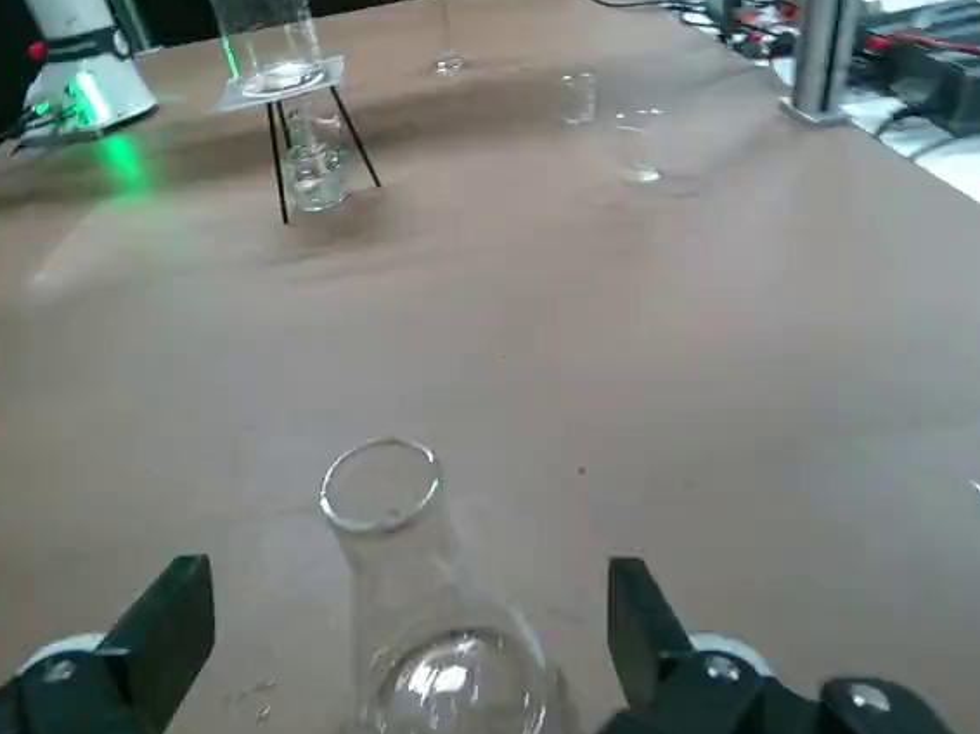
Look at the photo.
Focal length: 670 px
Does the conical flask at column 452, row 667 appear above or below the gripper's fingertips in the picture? Below.
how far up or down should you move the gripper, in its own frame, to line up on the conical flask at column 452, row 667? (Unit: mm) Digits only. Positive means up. -110
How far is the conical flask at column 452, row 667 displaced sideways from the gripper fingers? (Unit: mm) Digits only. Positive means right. +8
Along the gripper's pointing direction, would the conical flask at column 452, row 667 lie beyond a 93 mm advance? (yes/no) Yes.
